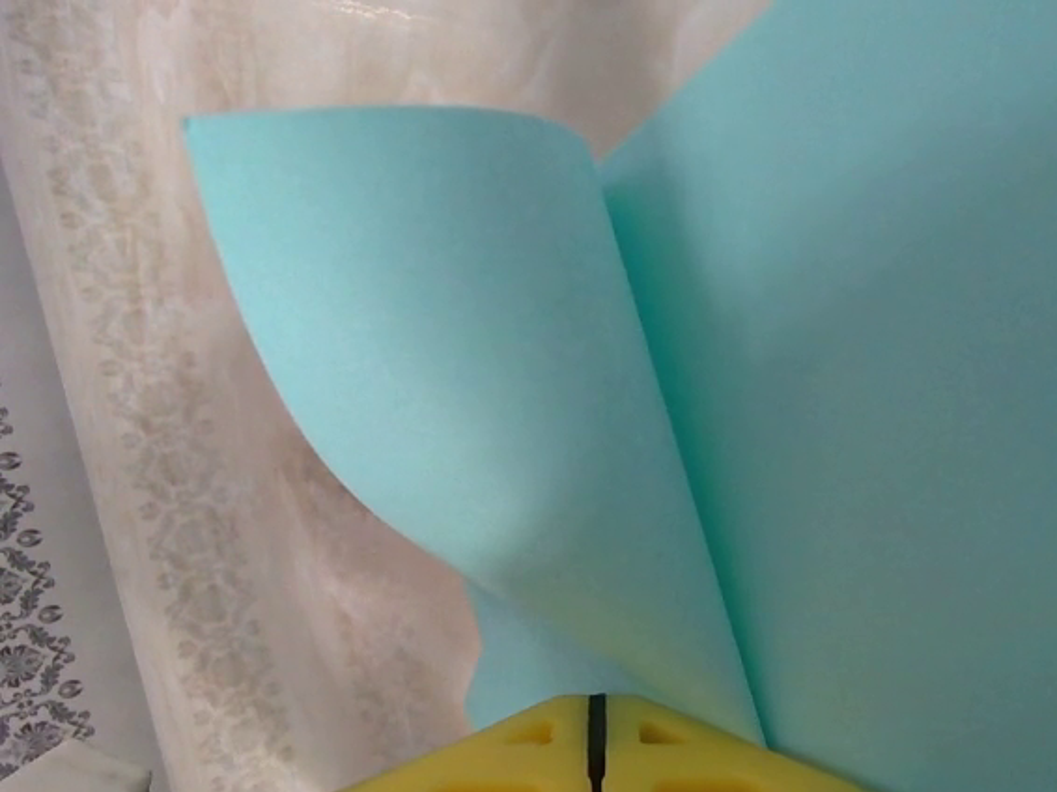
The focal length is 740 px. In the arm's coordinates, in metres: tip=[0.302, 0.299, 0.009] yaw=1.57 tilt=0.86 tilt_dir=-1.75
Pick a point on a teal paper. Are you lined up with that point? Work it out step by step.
Teal paper: at (421, 256)
Spot straight below the gripper: (625, 720)
Error right in the picture ≈ 0.004 m
Error up in the picture ≈ 0.060 m
Picture right, in the arm's axes = (cos(yaw), sin(yaw)) = (cos(1.57), sin(1.57)) = (0.001, 1.000)
Picture up, in the arm's axes = (-sin(yaw), cos(yaw)) = (-1.000, 0.001)
Move = error right × picture right + error up × picture up = 0.004 × (0.001, 1.000) + 0.060 × (-1.000, 0.001) = (-0.060, 0.004) m
Goal = tip + move = (0.302, 0.299) + (-0.060, 0.004) = (0.242, 0.303) m
Distance to move = √((-0.060)² + 0.004²) = 0.060 m
Lined up (within 0.02 m)? 0.060 ≥ 0.02, so no
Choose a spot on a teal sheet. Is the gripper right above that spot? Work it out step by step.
Teal sheet: at (906, 297)
Spot straight below the gripper: (625, 720)
Error right in the picture ≈ 0.031 m
Error up in the picture ≈ 0.057 m
Picture right, in the arm's axes = (cos(yaw), sin(yaw)) = (cos(1.57), sin(1.57)) = (0.001, 1.000)
Picture up, in the arm's axes = (-sin(yaw), cos(yaw)) = (-1.000, 0.001)
Move = error right × picture right + error up × picture up = 0.031 × (0.001, 1.000) + 0.057 × (-1.000, 0.001) = (-0.057, 0.031) m
Goal = tip + move = (0.302, 0.299) + (-0.057, 0.031) = (0.245, 0.330) m
Distance to move = √((-0.057)² + 0.031²) = 0.065 m
Lined up (within 0.02 m)? 0.065 ≥ 0.02, so no
